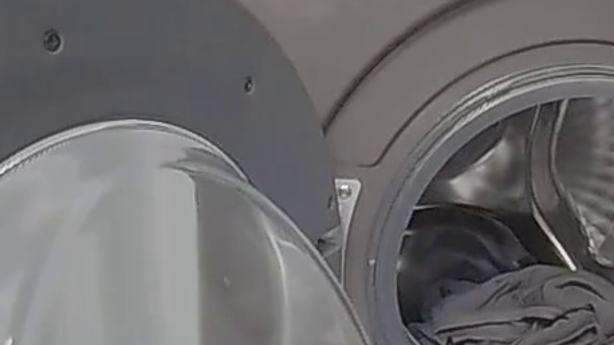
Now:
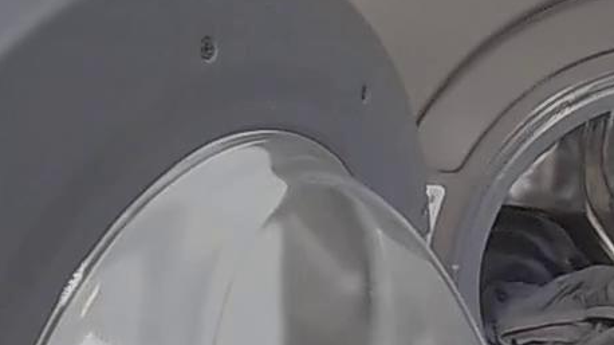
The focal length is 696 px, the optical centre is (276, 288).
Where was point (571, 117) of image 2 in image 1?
[490, 112]
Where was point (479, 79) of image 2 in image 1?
[396, 74]
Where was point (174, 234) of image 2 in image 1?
[15, 216]
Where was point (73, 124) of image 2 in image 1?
out of view
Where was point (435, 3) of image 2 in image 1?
out of view
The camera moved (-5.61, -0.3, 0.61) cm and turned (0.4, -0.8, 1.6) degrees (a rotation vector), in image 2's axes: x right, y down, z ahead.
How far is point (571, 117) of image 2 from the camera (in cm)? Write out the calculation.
In image 1: (490, 112)
Lens distortion: too large to triangulate
Estimated depth ~ 47.2 cm
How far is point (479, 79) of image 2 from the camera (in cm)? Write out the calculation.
In image 1: (396, 74)
Lens distortion: too large to triangulate
Estimated depth ~ 47.4 cm
